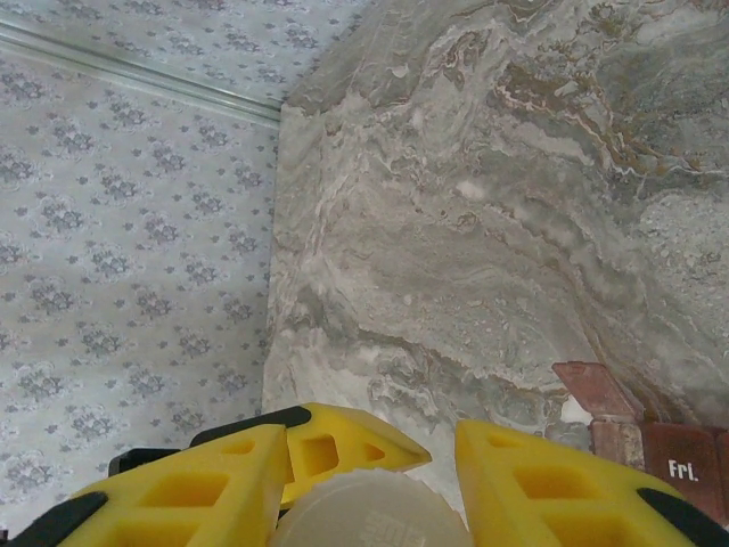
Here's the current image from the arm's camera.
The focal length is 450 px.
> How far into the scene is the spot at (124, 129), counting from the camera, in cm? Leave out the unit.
67.1
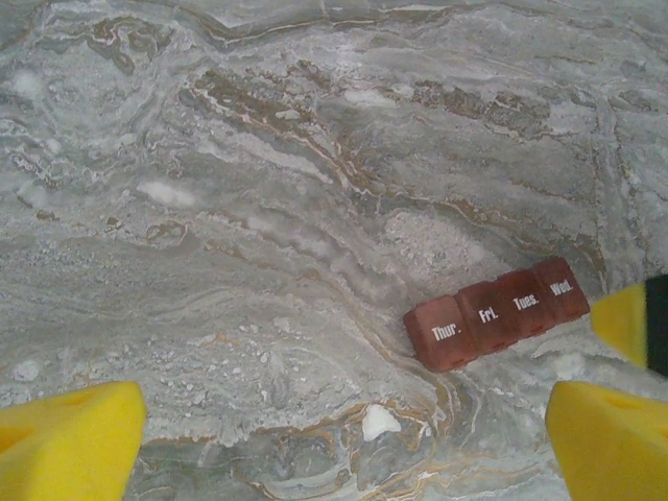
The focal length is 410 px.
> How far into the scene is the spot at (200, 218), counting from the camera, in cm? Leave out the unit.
24.3
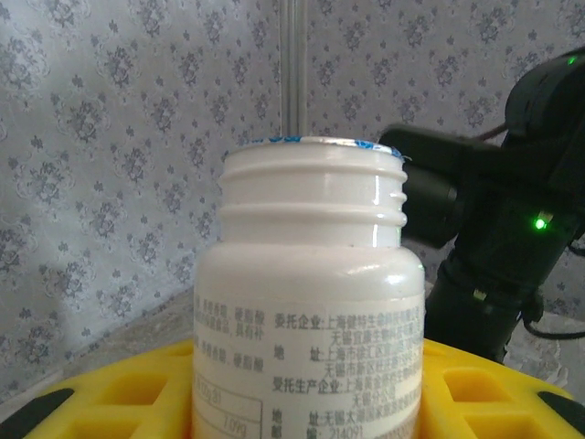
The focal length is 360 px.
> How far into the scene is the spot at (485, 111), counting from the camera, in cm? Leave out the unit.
59.0
